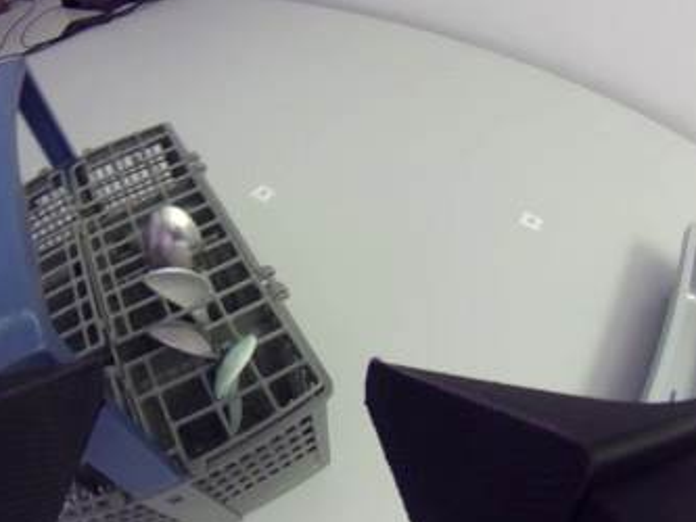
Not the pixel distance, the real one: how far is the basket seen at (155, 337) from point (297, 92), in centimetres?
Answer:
39.8 cm or so.
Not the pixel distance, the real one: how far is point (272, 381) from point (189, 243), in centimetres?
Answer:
8.1 cm or so.
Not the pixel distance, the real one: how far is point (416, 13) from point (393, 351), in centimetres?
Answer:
50.8 cm or so.
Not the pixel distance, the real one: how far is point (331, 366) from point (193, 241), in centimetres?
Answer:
13.8 cm or so.
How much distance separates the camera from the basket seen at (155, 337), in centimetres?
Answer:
18.4 cm, roughly.
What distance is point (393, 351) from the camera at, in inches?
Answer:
The camera is 12.3 in from point (393, 351).
